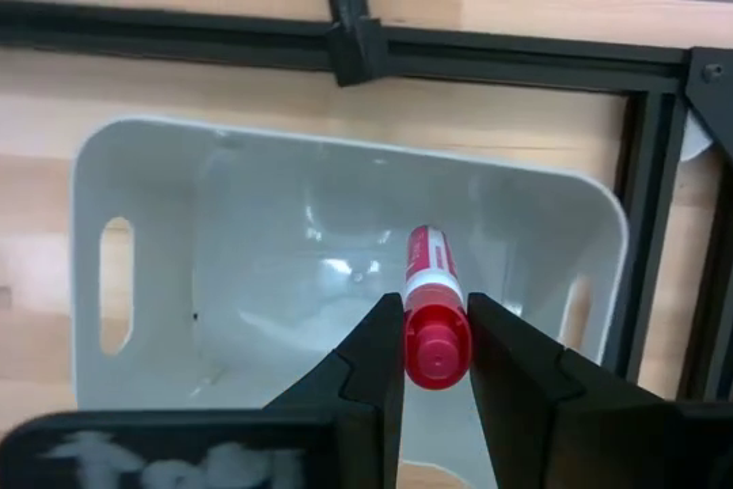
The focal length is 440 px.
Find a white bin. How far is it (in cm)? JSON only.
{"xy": [272, 215], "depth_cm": 23.6}
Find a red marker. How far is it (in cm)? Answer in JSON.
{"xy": [437, 325], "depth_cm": 9.7}
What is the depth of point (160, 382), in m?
0.214
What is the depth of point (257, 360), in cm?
25.2
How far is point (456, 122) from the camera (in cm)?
22.6
